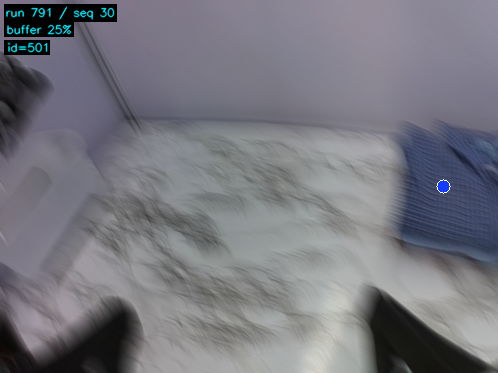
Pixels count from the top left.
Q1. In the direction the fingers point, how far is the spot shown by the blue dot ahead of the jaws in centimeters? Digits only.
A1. 19.1

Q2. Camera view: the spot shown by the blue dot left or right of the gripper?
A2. right

